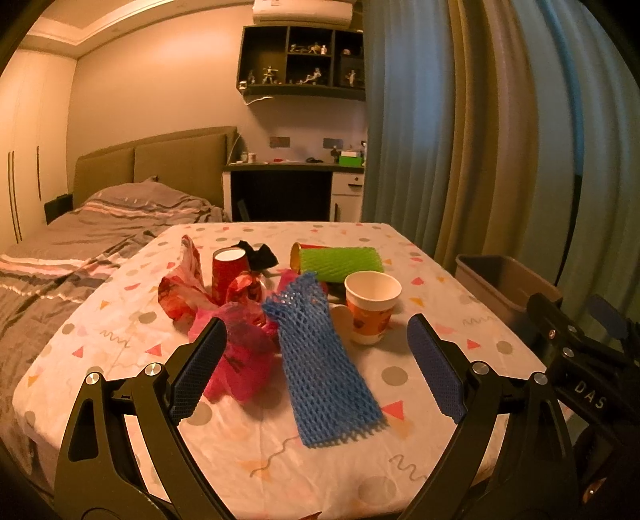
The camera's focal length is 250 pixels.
How far back from the lens is the bin at (x=503, y=280)? 52.7 cm.
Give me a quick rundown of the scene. It's a bedroom with a bed on the left, curtains on the right and a desk with wall shelves at the back. In front is a table under a patterned cloth, holding paper cups, crumpled red and pink material, a blue textured cloth and a few other bits. Black gripper jaws reach in from the bottom of the view.
What distance is the red cup at (x=227, y=272) from the camera at? 33.6 cm.
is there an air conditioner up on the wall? Yes, above the shelves.
Camera distance of the white paper cup at (x=372, y=306)? 27.3 cm.
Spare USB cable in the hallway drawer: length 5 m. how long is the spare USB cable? 5 m
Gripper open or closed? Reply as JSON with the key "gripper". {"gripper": "open"}
What distance separates the desk at (x=296, y=180) from the camera? 165.9 cm.
